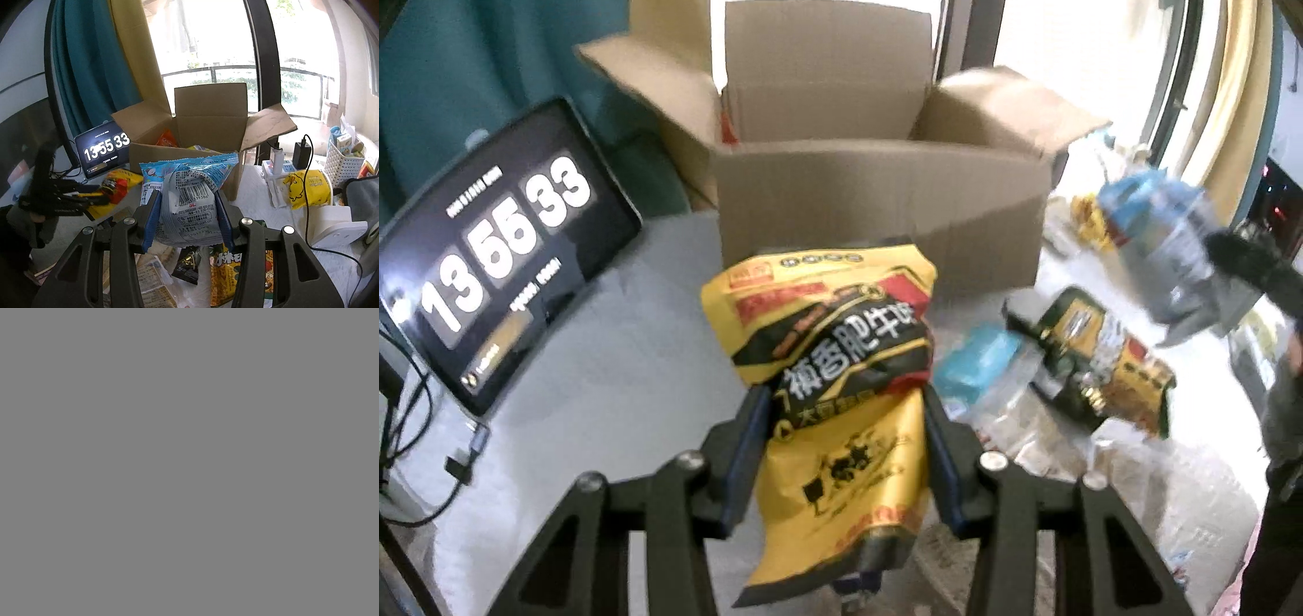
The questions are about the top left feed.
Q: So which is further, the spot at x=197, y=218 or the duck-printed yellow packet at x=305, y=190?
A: duck-printed yellow packet at x=305, y=190
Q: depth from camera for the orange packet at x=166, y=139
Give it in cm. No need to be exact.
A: 48
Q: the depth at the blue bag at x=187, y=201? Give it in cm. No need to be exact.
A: 10
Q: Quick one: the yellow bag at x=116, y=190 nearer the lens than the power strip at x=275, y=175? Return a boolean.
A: True
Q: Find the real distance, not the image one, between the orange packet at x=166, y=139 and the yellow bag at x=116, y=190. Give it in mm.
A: 260
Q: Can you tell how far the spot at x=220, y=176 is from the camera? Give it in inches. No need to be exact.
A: 5
